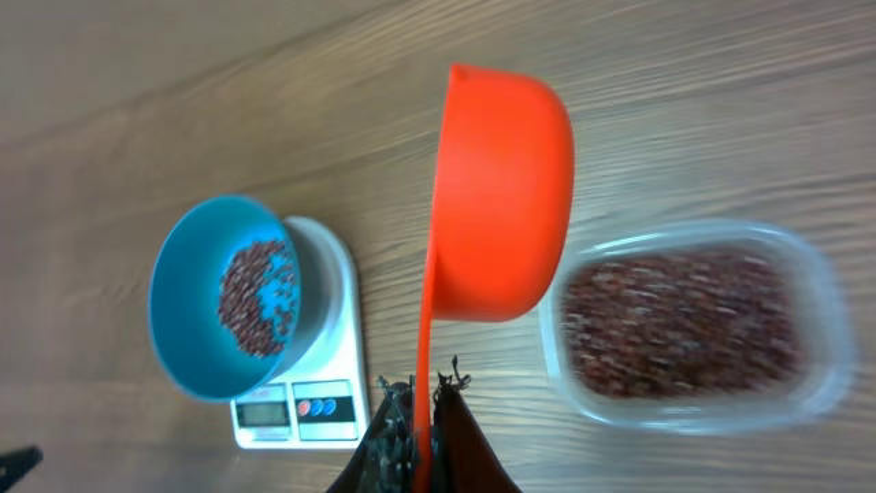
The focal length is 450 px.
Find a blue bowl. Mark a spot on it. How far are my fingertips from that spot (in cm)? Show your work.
Where the fingertips would meet: at (433, 407), depth: about 9.5 cm
Blue bowl: at (229, 221), depth: about 40.1 cm
Forward = object depth - fingertip depth = 40.1 - 9.5 = 30.6 cm
Right of the fingertips: about -18.5 cm
Down from the fingertips: about -5.6 cm
Total distance = sqrt(forward^2 + right^2 + down^2) = sqrt(30.6^2 + (-18.5)^2 + (-5.6)^2) = 36.2 cm
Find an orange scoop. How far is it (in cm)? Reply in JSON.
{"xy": [507, 151], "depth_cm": 9.0}
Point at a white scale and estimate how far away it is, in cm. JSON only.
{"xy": [303, 411], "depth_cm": 41.5}
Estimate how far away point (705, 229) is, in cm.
32.3
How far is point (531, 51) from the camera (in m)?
0.40
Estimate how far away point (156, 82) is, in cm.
57.4
